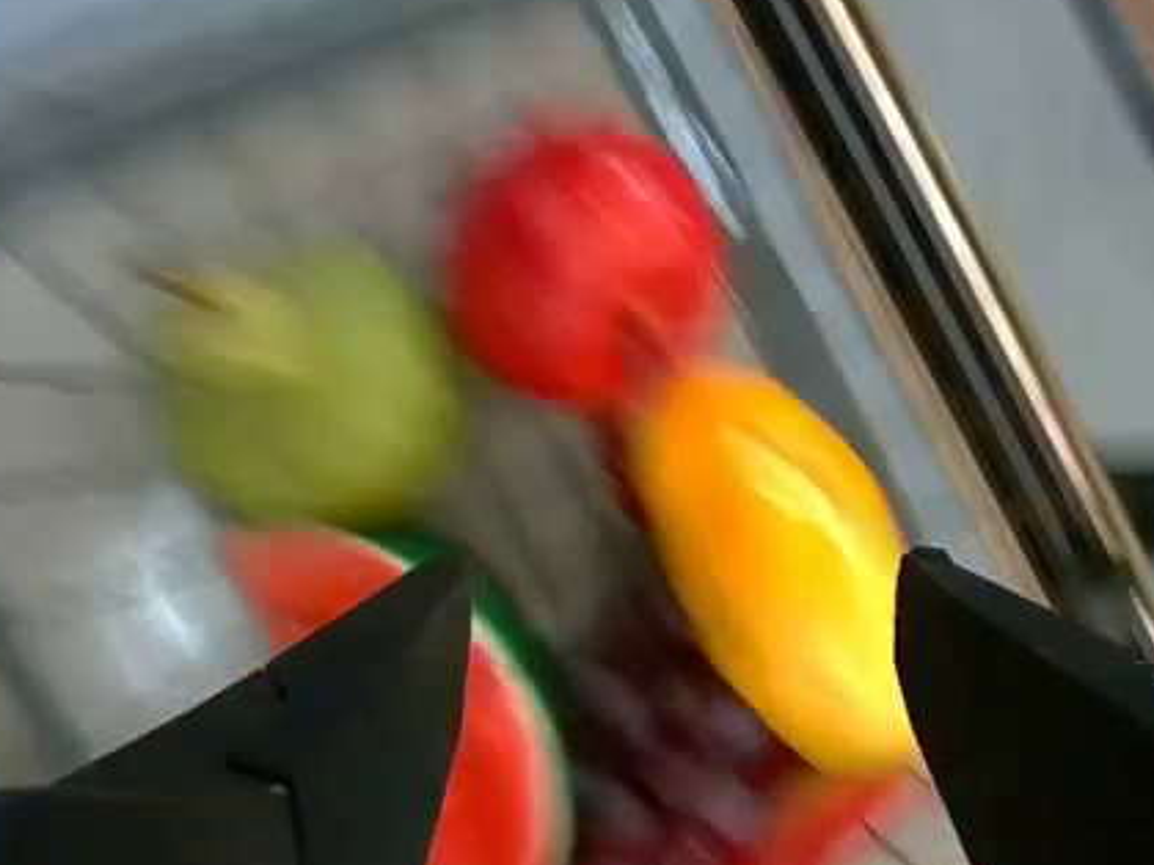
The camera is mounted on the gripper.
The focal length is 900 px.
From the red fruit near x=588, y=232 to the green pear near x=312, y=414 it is 3.4in.
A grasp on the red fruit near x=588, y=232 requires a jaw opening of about 3.0in.
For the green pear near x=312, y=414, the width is 3.0in.
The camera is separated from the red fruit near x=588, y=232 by 9.6in.
